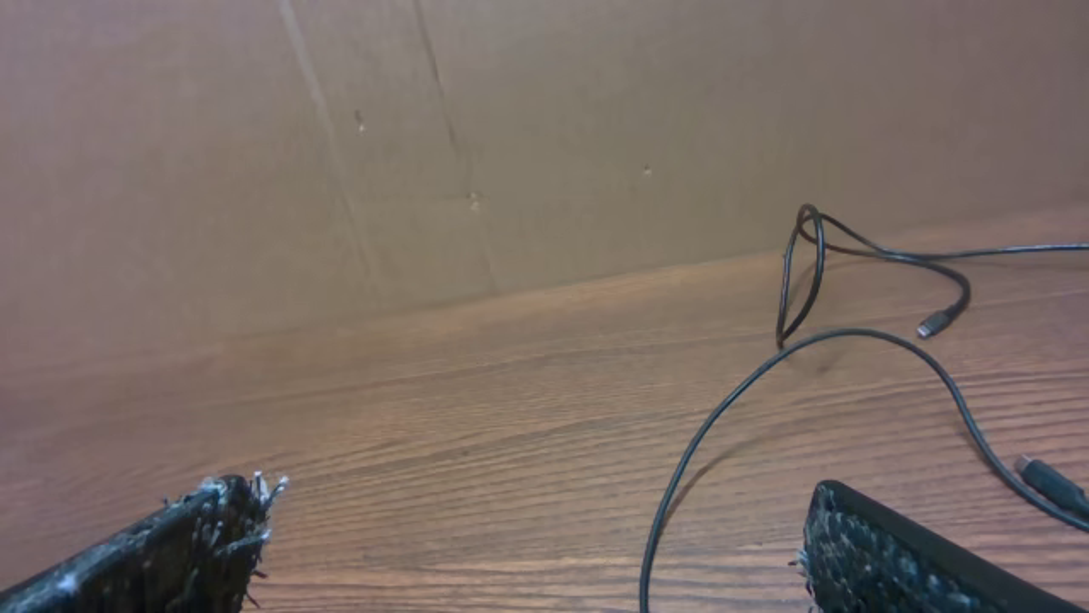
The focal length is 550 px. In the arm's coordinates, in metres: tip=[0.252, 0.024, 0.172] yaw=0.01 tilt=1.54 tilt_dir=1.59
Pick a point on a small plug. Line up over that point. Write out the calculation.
Small plug: pixel (1060, 491)
Where the gripper would land: below the picture
Error right in the picture: about 0.214 m
Error up in the picture: about 0.130 m
Picture right, in the arm's axes = (cos(yaw), sin(yaw)) = (cos(0.01), sin(0.01)) = (1.000, 0.010)
Picture up, in the arm's axes = (-sin(yaw), cos(yaw)) = (-0.010, 1.000)
Move = error right * picture right + error up * picture up = 0.214 * (1.000, 0.010) + 0.130 * (-0.010, 1.000) = (0.213, 0.132) m
Target = tip + move = (0.252, 0.024) + (0.213, 0.132) = (0.465, 0.156) m
Distance to move = sqrt(0.213^2 + 0.132^2) = 0.251 m
Lined up already (within 0.02 m)? 0.251 >= 0.02, so no
